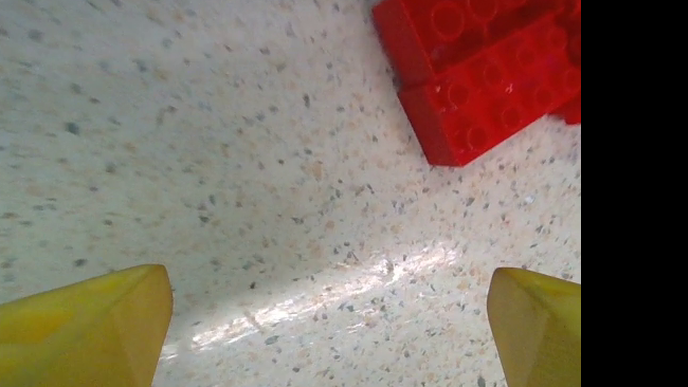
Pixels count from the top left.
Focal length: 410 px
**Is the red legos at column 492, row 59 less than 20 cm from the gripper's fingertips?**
yes

